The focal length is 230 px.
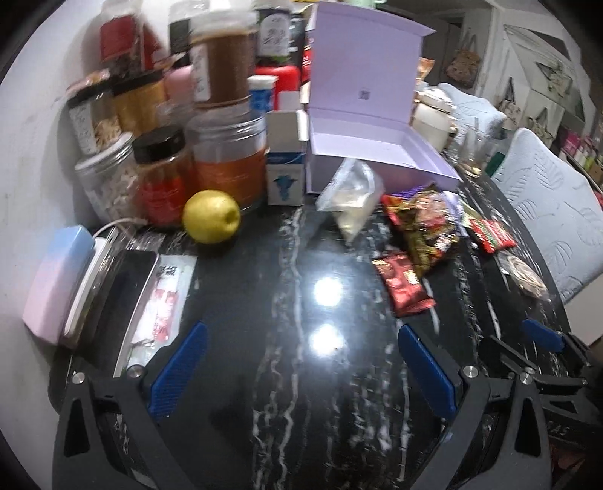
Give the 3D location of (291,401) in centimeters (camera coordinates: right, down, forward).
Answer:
(-0.6, 10.6, 14.4)

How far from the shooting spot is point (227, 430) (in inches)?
4.89

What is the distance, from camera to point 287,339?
0.176 metres

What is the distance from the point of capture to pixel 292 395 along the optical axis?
14.7 cm

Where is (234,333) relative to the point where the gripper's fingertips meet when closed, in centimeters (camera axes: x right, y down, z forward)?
(-5.3, 2.8, 4.4)

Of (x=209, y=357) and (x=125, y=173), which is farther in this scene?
(x=125, y=173)

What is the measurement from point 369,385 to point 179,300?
6.90 inches

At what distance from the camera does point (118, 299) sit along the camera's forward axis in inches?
6.16

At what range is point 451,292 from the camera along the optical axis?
0.212 metres

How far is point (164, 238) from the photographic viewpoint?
0.226 m

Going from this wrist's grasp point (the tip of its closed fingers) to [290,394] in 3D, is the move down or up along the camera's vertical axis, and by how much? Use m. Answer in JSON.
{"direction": "down", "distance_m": 0.067}

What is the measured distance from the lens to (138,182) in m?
0.196

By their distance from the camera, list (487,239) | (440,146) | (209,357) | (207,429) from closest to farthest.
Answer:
(207,429)
(209,357)
(487,239)
(440,146)

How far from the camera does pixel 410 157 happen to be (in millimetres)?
403

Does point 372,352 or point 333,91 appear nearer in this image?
point 372,352

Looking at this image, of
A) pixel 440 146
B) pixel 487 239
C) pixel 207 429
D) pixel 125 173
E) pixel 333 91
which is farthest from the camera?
pixel 440 146

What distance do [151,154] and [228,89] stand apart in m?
0.095

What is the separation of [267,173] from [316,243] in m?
0.093

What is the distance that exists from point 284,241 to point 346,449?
7.97 inches

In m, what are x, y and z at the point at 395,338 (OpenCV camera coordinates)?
(0.083, 0.073, 0.180)

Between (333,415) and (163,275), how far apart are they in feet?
0.642

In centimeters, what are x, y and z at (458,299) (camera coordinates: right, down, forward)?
(17.3, 4.9, 20.7)

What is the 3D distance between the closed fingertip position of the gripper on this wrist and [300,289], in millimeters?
75

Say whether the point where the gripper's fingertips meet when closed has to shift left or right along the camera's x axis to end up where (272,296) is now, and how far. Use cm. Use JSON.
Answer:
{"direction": "left", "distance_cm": 2.4}

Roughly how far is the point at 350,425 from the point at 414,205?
21.5cm

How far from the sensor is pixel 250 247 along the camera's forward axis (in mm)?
231

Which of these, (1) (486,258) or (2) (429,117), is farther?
(2) (429,117)
